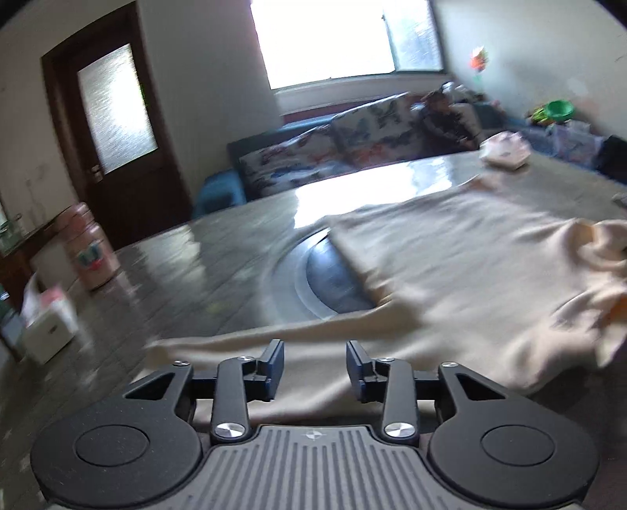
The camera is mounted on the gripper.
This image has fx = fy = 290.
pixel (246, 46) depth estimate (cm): 148.4
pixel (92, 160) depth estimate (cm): 169.1
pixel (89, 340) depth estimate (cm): 28.9
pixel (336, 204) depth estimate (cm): 45.8
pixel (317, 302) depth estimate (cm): 27.1
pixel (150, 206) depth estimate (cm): 193.4
